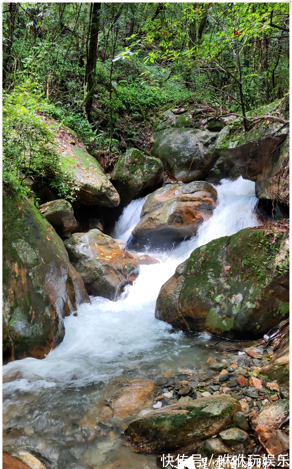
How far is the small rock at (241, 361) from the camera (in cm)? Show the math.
Edge pixels: (232, 361), (250, 361)
Actual span ≈ 19.8 cm
Span in pixels = 250 - 232 = 18 px
Focal length ≈ 290 px
Depth = focal length × actual span / span in pixels = 290 × 19.8 / 18 = 319.0 cm
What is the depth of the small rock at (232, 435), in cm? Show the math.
Edge pixels: (220, 432), (248, 436)
Actual span ≈ 19.7 cm
Span in pixels = √((248 - 220)² + (436 - 432)²) = 28 px
Depth = focal length × actual span / span in pixels = 290 × 19.7 / 28 = 204.0 cm
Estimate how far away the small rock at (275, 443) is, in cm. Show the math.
Edge pixels: (276, 429), (276, 454)
Actual span ≈ 16.1 cm
Span in pixels = 454 - 429 = 25 px
Depth = focal length × actual span / span in pixels = 290 × 16.1 / 25 = 186.8 cm
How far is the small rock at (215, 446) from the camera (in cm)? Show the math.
Edge pixels: (203, 448), (228, 448)
Actual span ≈ 17.3 cm
Span in pixels = 228 - 203 = 25 px
Depth = focal length × actual span / span in pixels = 290 × 17.3 / 25 = 200.7 cm
